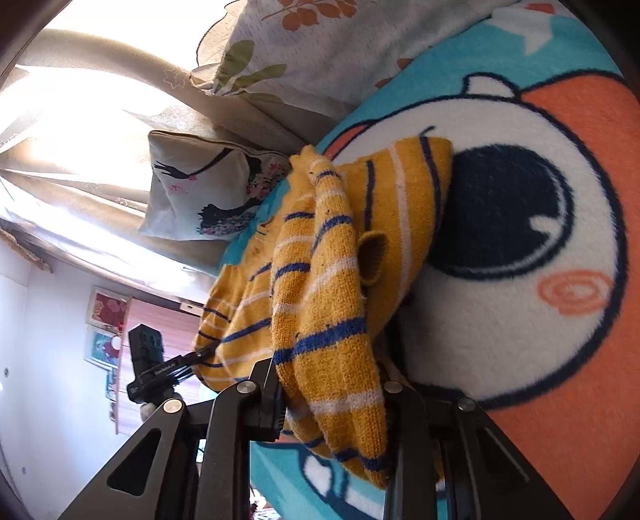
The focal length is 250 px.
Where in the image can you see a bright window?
[80,116]

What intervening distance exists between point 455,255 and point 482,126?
0.097 m

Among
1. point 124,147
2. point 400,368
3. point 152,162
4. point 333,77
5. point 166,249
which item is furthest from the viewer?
point 166,249

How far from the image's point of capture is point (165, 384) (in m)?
0.284

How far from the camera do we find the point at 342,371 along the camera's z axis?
73 mm

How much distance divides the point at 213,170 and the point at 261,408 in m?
0.397

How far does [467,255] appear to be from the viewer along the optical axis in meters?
0.117

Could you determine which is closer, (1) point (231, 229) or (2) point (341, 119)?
(2) point (341, 119)

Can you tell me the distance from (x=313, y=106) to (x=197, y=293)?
1227 millimetres

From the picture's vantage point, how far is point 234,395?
0.072 metres

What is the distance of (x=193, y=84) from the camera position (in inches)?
9.16

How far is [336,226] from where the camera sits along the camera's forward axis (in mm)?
98

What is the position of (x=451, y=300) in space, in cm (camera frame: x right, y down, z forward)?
(7.3, 1.4, 11.9)

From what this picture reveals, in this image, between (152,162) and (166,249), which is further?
(166,249)

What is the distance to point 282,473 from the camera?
192mm

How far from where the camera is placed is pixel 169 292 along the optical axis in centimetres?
117.9

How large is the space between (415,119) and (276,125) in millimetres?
286

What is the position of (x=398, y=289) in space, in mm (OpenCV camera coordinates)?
(38, 7, 111)
